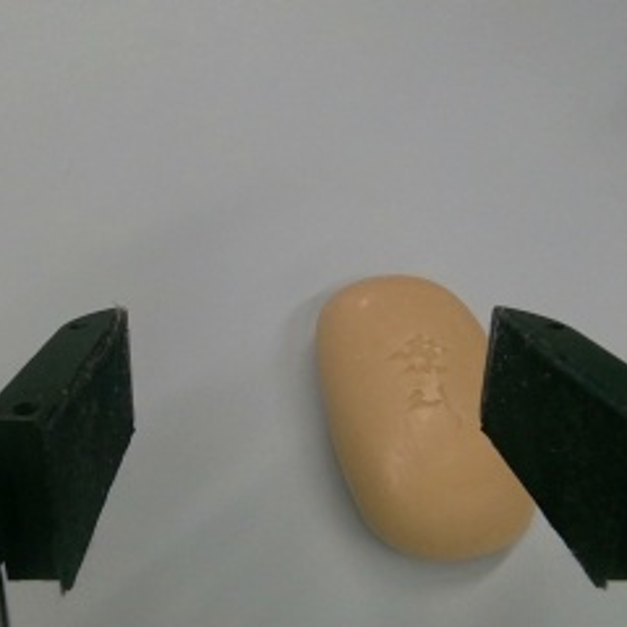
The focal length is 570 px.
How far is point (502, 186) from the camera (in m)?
0.245
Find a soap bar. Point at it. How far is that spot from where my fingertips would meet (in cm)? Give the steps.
Where the fingertips would meet: at (296, 351), depth: about 11.4 cm
Soap bar: at (442, 500), depth: about 15.0 cm
Ahead = object depth - fingertip depth = 15.0 - 11.4 = 3.6 cm
Right of the fingertips: about 4.2 cm
Down from the fingertips: about 4.2 cm
Distance = sqrt(ahead^2 + right^2 + down^2) = sqrt(3.6^2 + 4.2^2 + 4.2^2) = 6.9 cm
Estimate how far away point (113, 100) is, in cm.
27.2
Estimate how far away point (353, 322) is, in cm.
18.1
